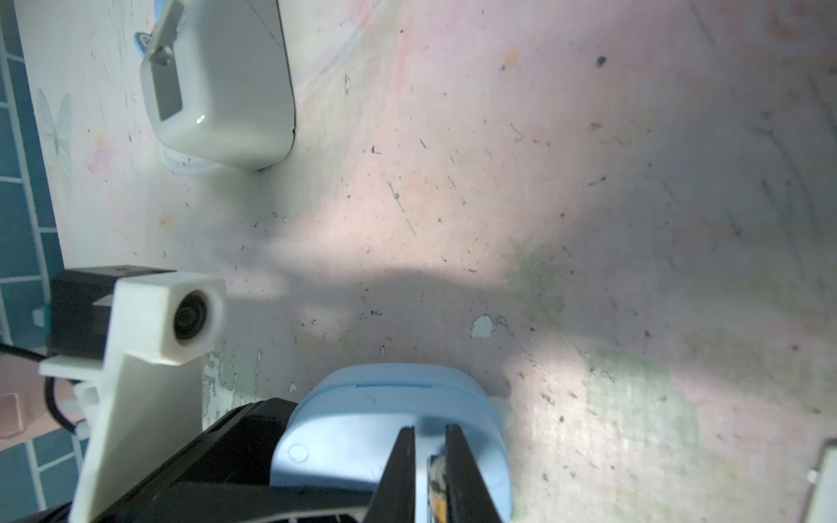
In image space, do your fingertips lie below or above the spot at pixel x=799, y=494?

above

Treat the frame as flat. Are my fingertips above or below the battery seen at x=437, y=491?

above

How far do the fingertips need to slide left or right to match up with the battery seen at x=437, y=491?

right by 4 mm

